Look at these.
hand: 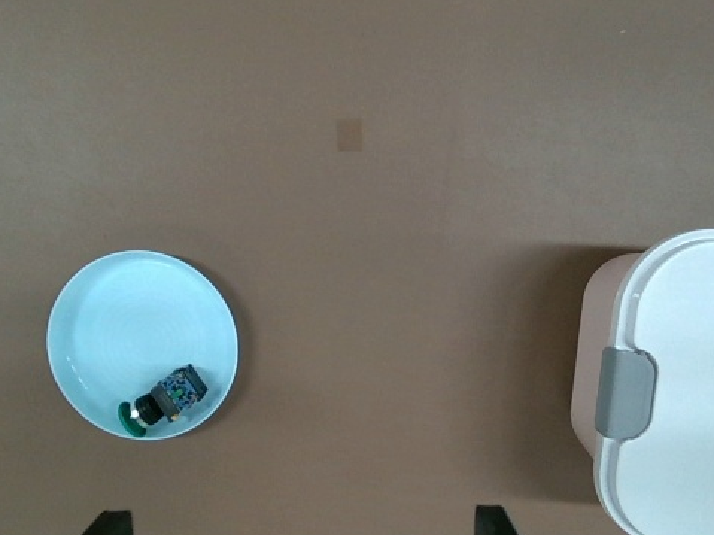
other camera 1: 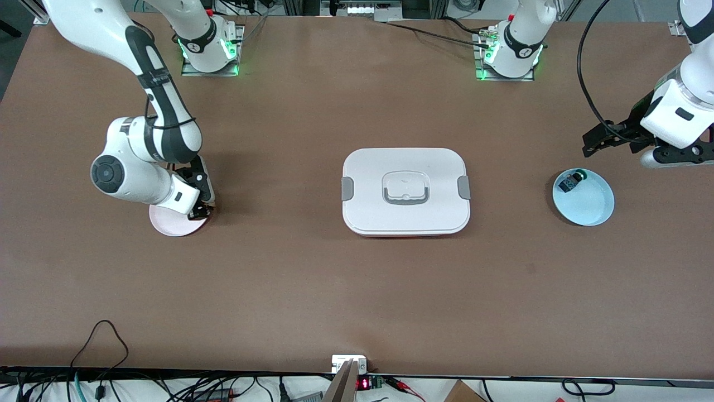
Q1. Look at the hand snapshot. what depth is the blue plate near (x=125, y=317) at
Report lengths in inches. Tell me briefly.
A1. Estimated at 22.1 inches.

